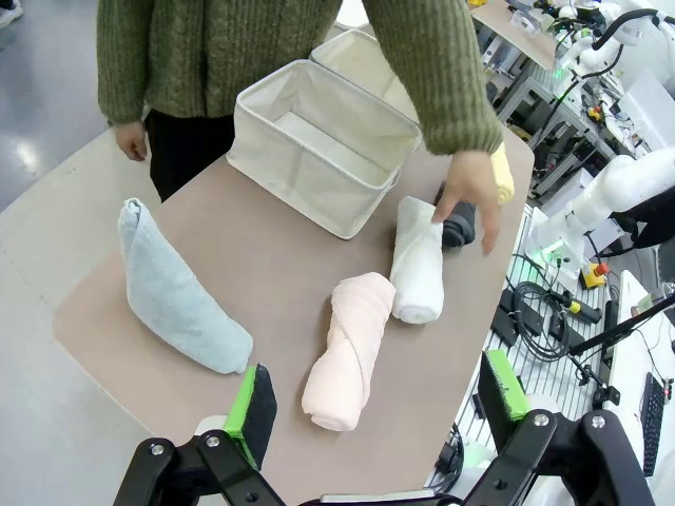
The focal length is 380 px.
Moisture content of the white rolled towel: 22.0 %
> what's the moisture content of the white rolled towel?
The white rolled towel's moisture content is 22.0 %.
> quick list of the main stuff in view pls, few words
Rolled towels, fabric bins, table, person, gripper, robot arm, cables
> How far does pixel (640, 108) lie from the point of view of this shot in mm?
Depth: 2087 millimeters.
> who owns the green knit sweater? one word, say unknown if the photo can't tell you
Unknown
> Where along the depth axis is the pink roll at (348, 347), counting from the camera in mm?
That's 490 millimeters.
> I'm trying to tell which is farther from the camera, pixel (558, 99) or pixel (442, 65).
Pixel (558, 99) sits farther back.
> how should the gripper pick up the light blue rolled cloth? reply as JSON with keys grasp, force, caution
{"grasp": "across the middle of the roll", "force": "gentle", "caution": "keep it from unrolling"}
